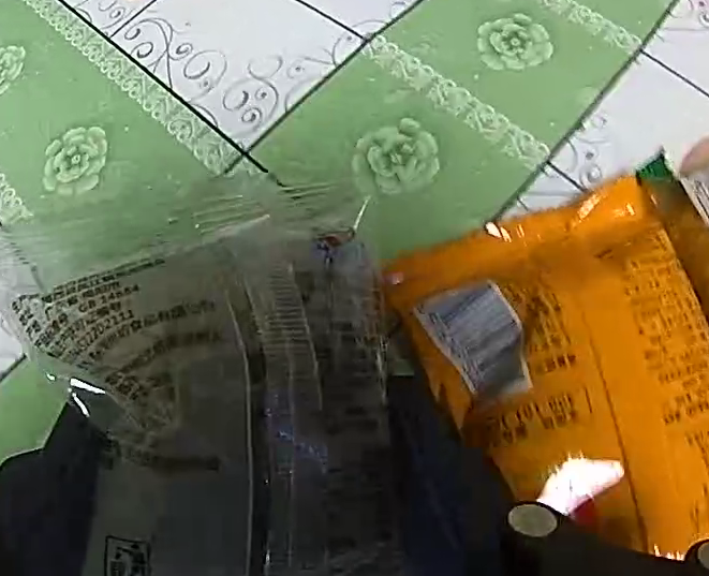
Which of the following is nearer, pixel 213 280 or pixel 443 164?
pixel 213 280

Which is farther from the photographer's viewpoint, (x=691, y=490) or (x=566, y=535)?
(x=691, y=490)

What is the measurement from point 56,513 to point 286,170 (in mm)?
99

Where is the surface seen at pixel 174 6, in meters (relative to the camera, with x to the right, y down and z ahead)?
(-0.053, -0.086, 0.183)

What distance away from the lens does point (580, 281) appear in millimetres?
121

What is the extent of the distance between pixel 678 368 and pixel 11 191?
6.63 inches

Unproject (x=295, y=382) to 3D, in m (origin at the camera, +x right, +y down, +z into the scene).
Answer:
(-0.009, 0.014, 0.099)

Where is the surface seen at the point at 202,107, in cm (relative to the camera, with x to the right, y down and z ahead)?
(-4.0, -4.7, 16.6)

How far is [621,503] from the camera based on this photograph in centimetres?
10.2

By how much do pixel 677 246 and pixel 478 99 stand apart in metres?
0.062

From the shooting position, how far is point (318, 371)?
10.1 centimetres

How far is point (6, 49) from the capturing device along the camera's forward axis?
0.619ft

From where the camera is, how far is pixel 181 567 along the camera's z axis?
0.100 metres

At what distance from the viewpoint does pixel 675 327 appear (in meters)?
0.114

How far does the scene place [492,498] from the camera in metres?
0.086

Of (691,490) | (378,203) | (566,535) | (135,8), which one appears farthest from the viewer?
(135,8)

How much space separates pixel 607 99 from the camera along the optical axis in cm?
15.3

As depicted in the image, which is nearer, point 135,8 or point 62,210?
point 62,210

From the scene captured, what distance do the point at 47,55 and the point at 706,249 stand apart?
0.627ft

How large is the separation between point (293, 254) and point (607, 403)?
0.061 m

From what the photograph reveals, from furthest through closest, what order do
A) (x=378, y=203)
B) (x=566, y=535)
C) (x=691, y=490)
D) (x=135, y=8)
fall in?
(x=135, y=8), (x=378, y=203), (x=691, y=490), (x=566, y=535)

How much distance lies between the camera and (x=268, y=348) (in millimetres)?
98

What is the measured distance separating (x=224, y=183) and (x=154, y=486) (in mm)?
82
